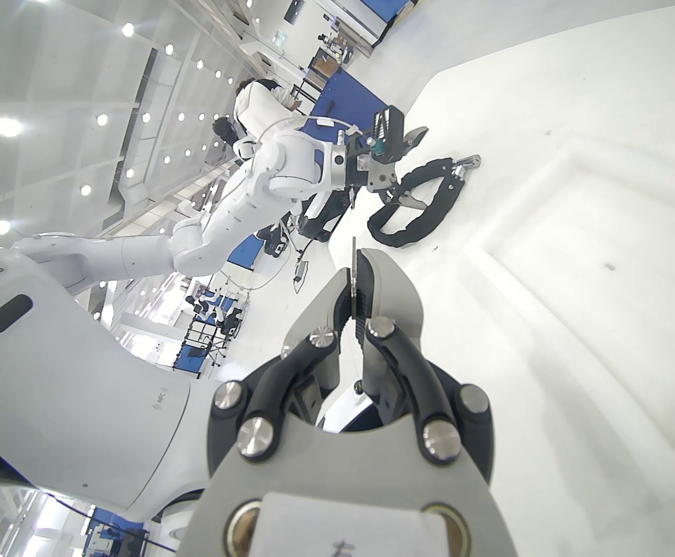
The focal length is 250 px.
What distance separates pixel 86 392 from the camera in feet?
1.067

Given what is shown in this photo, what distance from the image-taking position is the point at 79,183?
3.682 metres

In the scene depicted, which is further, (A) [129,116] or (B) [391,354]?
(A) [129,116]

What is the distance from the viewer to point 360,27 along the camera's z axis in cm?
467.8

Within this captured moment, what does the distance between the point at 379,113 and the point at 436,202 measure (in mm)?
164

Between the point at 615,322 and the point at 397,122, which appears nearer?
the point at 615,322

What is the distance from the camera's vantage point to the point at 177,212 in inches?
231.33

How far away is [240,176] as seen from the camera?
43.4cm

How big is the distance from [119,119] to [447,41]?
5110 millimetres

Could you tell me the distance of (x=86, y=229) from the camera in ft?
13.731

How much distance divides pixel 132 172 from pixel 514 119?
661.3 centimetres

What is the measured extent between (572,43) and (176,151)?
297.46 inches

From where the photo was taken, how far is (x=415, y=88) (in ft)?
8.272

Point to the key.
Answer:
[354, 274]

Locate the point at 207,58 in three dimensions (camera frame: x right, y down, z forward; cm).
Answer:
(-315.9, -464.7, 525.9)

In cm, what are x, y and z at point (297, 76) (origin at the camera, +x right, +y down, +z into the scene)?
(-117.0, -434.7, 559.0)

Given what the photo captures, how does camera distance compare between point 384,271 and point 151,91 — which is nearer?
point 384,271

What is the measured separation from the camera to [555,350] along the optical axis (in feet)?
0.709
